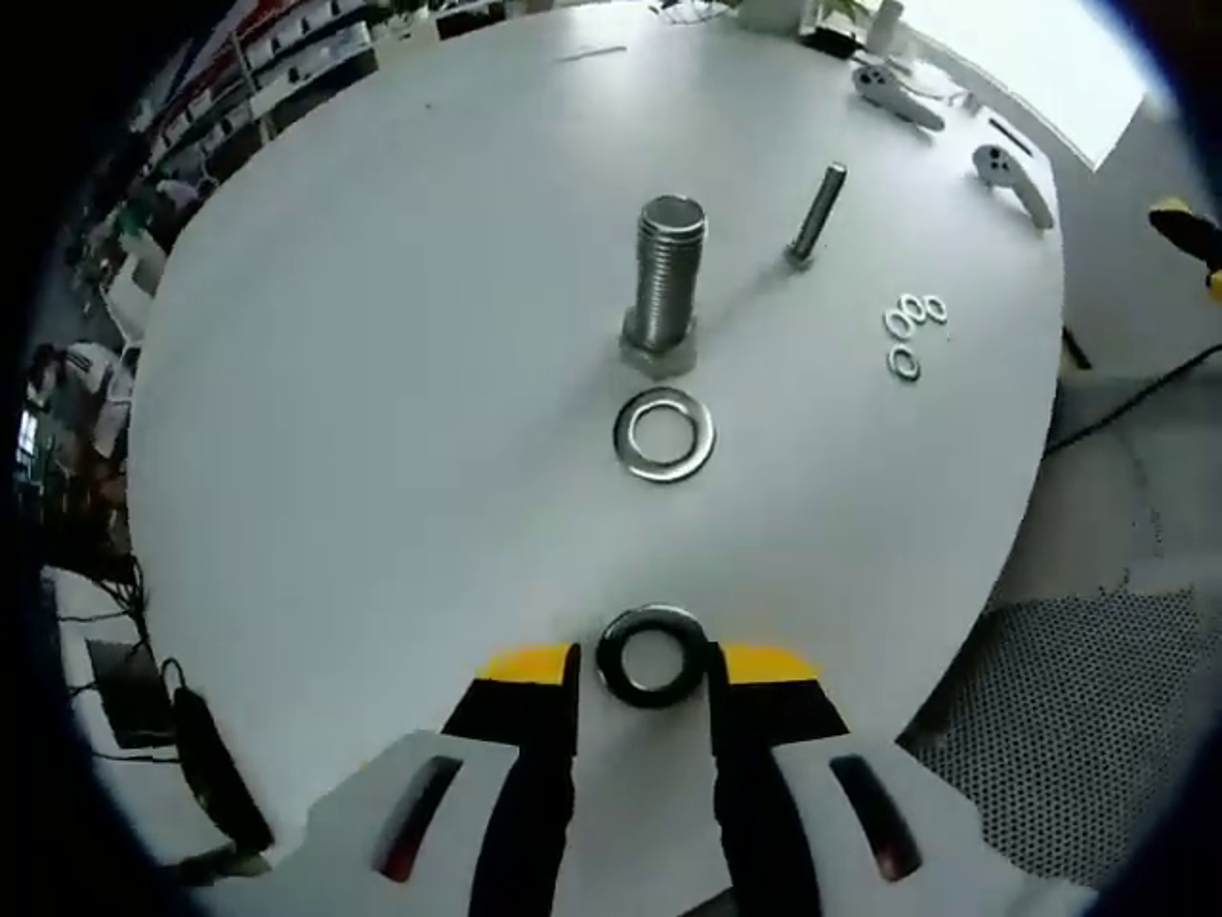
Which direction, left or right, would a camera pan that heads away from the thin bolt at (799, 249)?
Left.
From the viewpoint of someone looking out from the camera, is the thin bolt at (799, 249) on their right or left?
Right.
